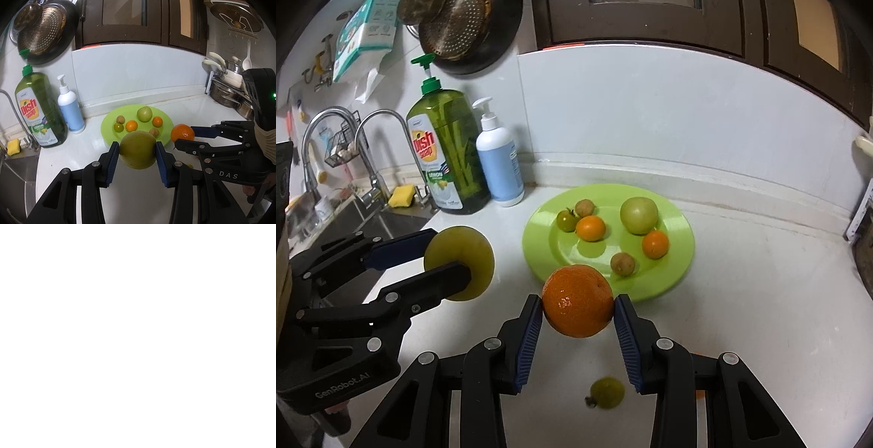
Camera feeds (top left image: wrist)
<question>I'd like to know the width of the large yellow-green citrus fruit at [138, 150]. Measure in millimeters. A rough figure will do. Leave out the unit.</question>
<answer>37</answer>
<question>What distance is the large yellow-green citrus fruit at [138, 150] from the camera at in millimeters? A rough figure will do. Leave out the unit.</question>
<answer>102</answer>
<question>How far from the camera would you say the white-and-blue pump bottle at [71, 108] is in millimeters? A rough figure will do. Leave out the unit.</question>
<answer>246</answer>
